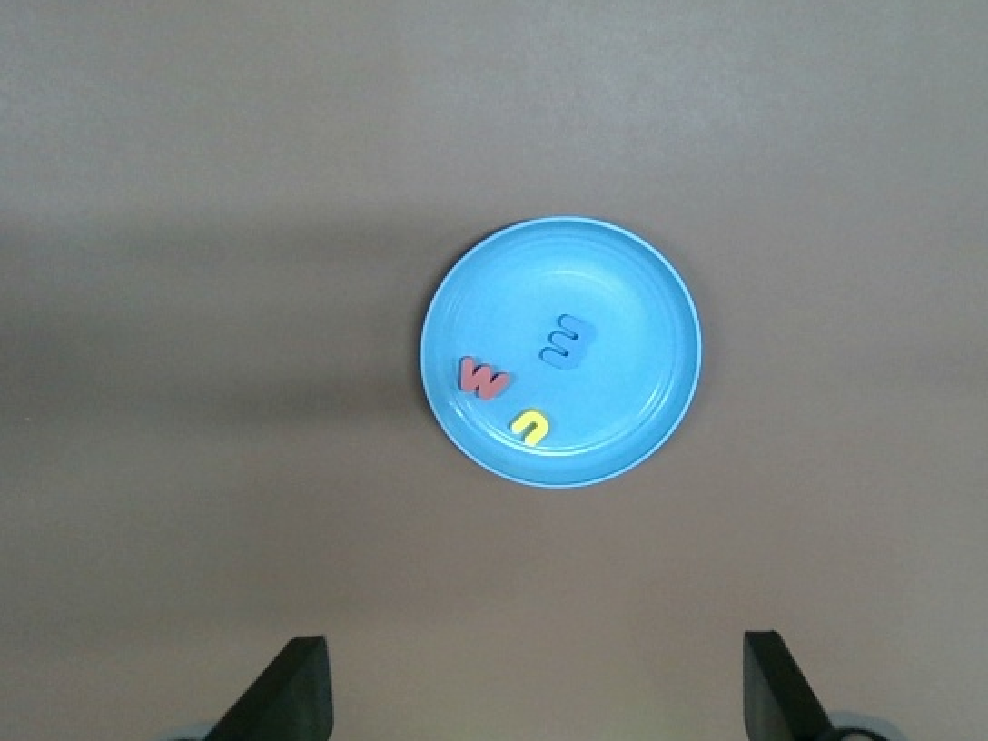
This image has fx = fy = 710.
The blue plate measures 7.8 inches across.
